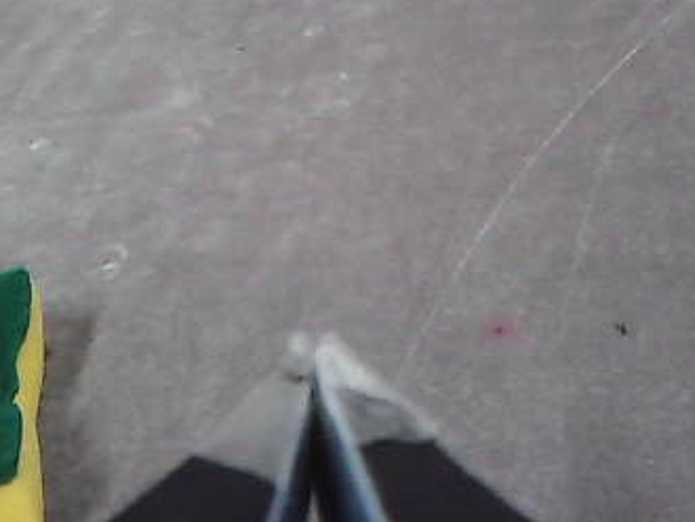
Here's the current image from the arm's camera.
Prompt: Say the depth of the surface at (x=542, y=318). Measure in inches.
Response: 12.3 in

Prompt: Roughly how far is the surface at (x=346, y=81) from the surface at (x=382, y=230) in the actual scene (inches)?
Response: 5.1 in

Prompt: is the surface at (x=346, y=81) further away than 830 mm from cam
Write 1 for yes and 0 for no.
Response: 0

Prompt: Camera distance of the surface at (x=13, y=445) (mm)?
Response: 267 mm

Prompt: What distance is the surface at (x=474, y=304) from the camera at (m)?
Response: 0.323 m

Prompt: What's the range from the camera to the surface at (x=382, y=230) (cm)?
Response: 36.4 cm

